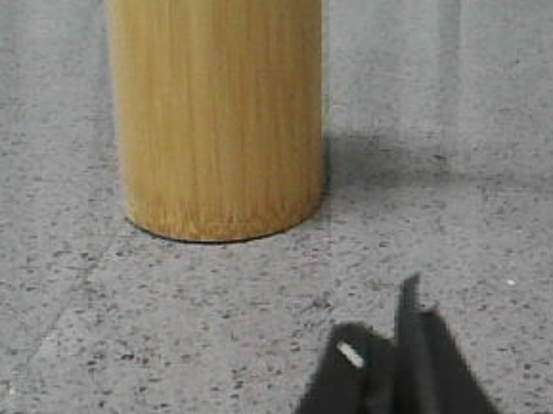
- measured depth of the tall bamboo cylinder at (211, 48): 12.9 inches.
- measured depth of the spot at pixel (398, 110): 19.1 inches.
- measured depth of the spot at pixel (465, 303): 12.4 inches.
